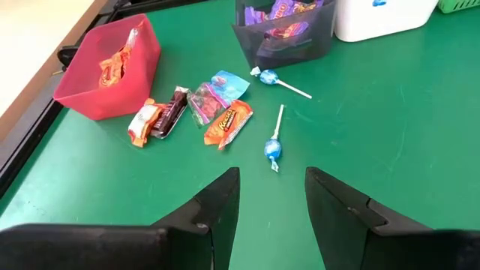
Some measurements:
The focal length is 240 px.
**Question:** If claim one is that the red bin seen at (103, 102) is narrower than the candy seen at (223, 130) and claim two is that the red bin seen at (103, 102) is wider than the candy seen at (223, 130), which is mistaken, claim two or claim one?
**Answer:** claim one

**Question:** Would you advise leaving a bigger empty area for the red bin seen at (103, 102) than for the candy seen at (223, 130) on a desk?
**Answer:** yes

